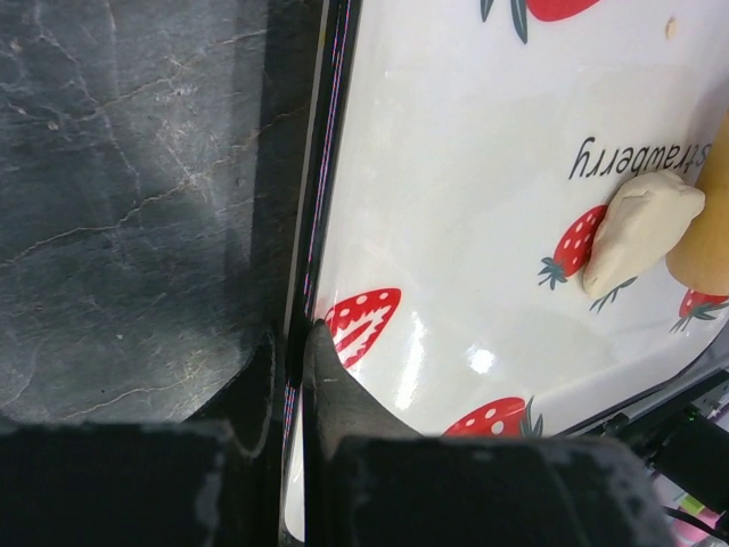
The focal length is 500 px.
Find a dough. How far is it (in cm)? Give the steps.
Position in the image: (654, 205)
Opposite edges: (589, 294), (677, 177)
Size in pixels = √((677 - 589)² + (294 - 177)²) = 146 px
True size ≈ 6.1 cm
Depth = focal length · true size / size in pixels = 500 · 6.1 / 146 = 20.9 cm
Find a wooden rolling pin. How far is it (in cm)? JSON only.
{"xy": [725, 251], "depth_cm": 21.5}
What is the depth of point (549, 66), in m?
0.154
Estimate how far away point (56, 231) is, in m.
0.106
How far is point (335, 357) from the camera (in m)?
0.116
